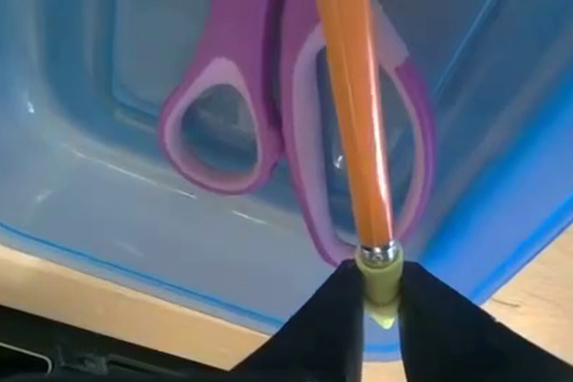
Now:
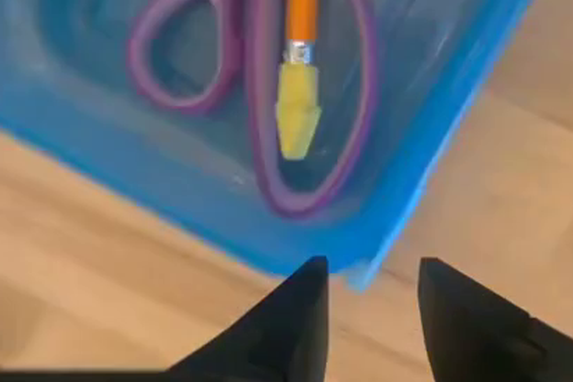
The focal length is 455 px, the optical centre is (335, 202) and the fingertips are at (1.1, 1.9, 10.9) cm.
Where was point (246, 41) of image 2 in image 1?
[283, 129]
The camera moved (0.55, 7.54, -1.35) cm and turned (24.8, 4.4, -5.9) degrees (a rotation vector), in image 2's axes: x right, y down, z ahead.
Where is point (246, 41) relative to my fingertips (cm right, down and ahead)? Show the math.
Same point in image 1: (283, 129)
Lens distortion: small
Corrected for the turn = (283, 129) rotated by (-24.8, -4.4, 5.9) degrees = (243, 323)
Parallax in y = 323 - 41 = 282 px
Pixels from centre = 323 - 202 = 121 px
Depth = (focal length * move down - pixels from centre * move ahead) / parallax = (455 * 7.54 - 121 * (-1.35)) / 282 = (3430.7 - (-163.35)) / 282 = 3594.05 / 282 = 12.7 cm
Right of the camera = (x - centre x) * depth / focal length = (246 - 335) * 12.7 / 455 = -2.5 cm
Down from the camera = (y - centre y) * depth / focal length = (41 - 202) * 12.7 / 455 = -4.5 cm
From the fingertips = (right, down, depth) - fingertips = (-2.5, -4.5, 12.7) - (1.1, 1.9, 10.9) = (-3.6, -6.4, 1.8) cm
Is that point where the fingertips would close? no
